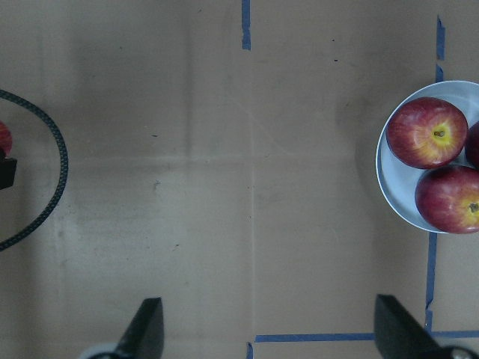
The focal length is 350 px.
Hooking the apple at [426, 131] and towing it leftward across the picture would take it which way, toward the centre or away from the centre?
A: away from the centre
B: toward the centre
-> B: toward the centre
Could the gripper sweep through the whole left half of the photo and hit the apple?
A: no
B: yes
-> A: no
